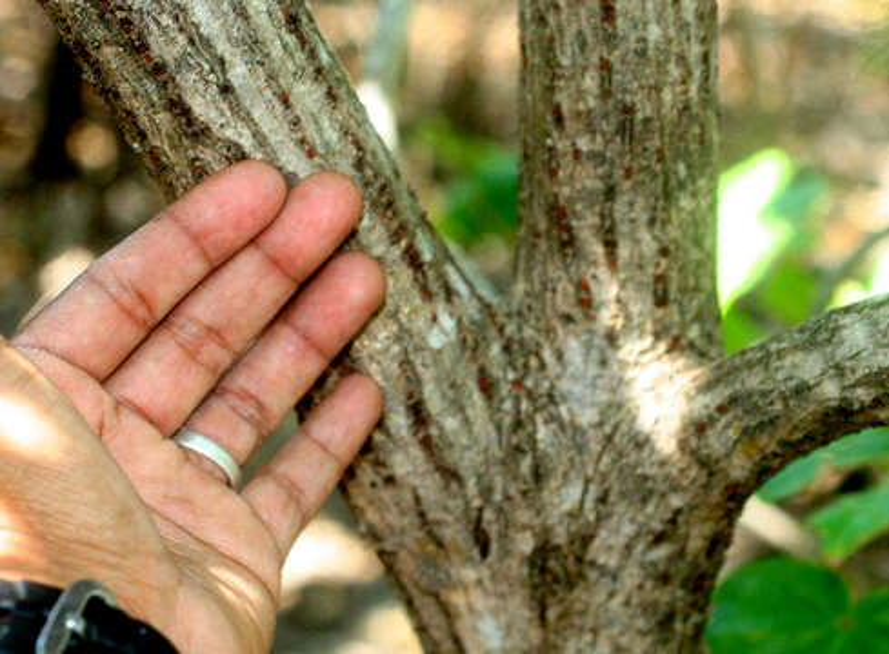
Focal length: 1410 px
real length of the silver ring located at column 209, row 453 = 2.0 centimeters
